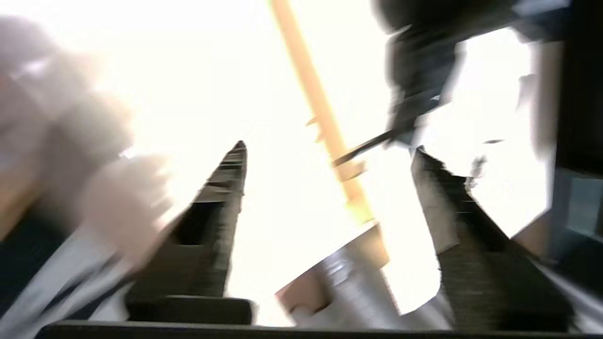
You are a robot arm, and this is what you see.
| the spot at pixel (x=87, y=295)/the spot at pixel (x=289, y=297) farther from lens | the spot at pixel (x=289, y=297) |
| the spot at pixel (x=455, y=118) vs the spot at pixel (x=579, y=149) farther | the spot at pixel (x=579, y=149) |
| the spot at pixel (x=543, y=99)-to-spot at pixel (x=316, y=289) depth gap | 21.3 inches |
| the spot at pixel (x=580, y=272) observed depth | 25.4 inches |
